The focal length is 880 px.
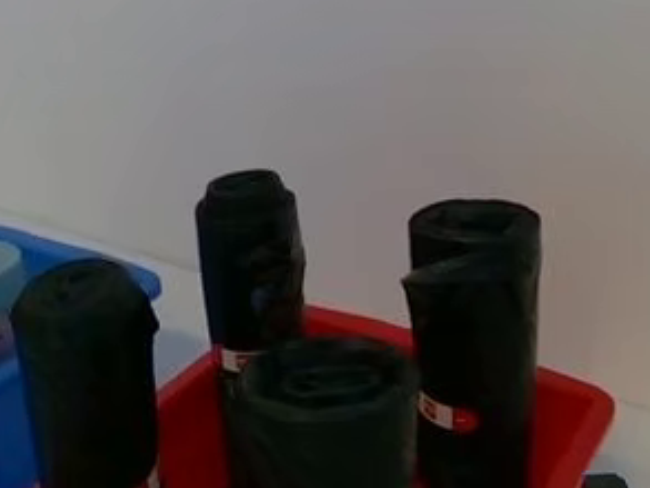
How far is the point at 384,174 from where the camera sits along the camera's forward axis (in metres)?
0.512

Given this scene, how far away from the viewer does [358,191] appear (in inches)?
20.87

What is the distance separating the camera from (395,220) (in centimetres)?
52.3

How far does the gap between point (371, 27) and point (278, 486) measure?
0.304 meters

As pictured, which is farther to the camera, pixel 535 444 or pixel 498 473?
pixel 535 444

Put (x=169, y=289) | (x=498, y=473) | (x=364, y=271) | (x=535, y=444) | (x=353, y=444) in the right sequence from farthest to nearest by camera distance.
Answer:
(x=169, y=289) → (x=364, y=271) → (x=535, y=444) → (x=498, y=473) → (x=353, y=444)

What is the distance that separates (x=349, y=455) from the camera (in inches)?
8.70

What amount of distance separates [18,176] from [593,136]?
0.473 m

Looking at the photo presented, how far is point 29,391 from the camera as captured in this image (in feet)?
0.906

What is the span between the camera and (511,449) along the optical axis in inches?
13.00

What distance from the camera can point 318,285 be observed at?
0.578m

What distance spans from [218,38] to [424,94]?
0.463 feet

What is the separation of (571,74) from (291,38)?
0.167m

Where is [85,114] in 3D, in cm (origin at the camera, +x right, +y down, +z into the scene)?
(-16.9, -9.2, 63.3)

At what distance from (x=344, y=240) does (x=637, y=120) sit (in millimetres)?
208

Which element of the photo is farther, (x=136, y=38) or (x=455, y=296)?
(x=136, y=38)

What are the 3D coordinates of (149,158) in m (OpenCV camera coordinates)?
(-0.121, -0.060, 0.618)

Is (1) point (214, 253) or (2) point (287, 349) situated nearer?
(2) point (287, 349)

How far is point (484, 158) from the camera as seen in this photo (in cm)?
46.8

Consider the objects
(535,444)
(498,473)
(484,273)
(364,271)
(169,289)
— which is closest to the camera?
(484,273)

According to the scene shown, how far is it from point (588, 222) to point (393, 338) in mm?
122

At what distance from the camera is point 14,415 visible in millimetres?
406

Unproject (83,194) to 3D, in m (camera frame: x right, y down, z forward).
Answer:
(-0.183, -0.038, 0.678)
